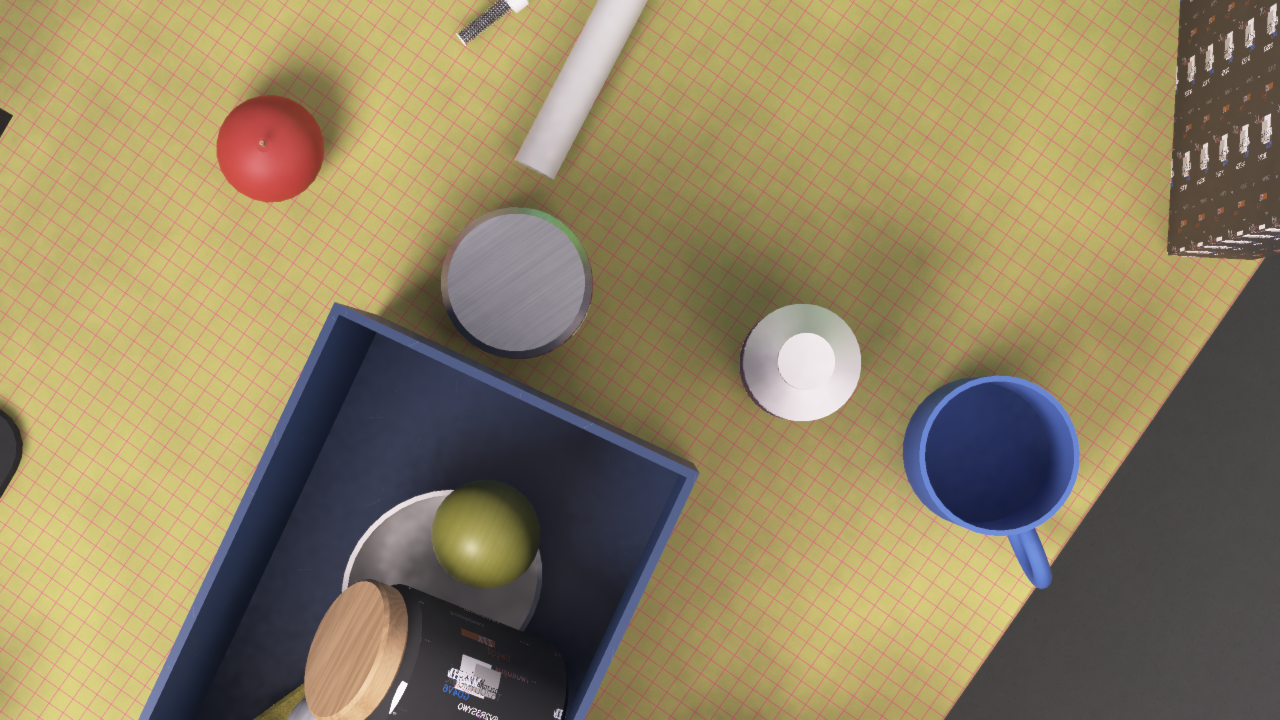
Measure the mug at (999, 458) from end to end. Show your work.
Real span ≈ 9.6 cm
Edge pixels: (922, 402), (1063, 504)
Span in the image = √((1063 - 922)² + (504 - 402)²) = 174 px
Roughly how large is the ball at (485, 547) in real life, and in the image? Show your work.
Real span ≈ 5.7 cm
Edge pixels: (485, 480), (485, 588)
Span in the image = 588 - 480 = 108 px
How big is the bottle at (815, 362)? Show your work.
Real span ≈ 6.5 cm
Edge pixels: (739, 362), (860, 362)
Span in the image = 860 - 739 = 121 px
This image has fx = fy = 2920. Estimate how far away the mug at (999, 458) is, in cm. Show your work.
Distance = focal length · real span / span in the image = 2920 · 9.6 / 174 = 161.1 cm
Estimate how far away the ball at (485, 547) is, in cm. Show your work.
Distance = focal length · real span / span in the image = 2920 · 5.7 / 108 = 154.1 cm
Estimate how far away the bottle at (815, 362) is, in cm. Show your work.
Distance = focal length · real span / span in the image = 2920 · 6.5 / 121 = 156.9 cm
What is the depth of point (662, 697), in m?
1.667
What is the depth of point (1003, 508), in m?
1.664
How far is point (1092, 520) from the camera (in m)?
2.390
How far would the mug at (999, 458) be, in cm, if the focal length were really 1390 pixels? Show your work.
Distance = focal length · real span / span in the image = 1390 · 9.6 / 174 = 76.7 cm
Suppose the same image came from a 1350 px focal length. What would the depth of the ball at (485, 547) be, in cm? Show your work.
Distance = focal length · real span / span in the image = 1350 · 5.7 / 108 = 71.2 cm
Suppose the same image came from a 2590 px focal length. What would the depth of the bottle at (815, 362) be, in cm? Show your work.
Distance = focal length · real span / span in the image = 2590 · 6.5 / 121 = 139.1 cm
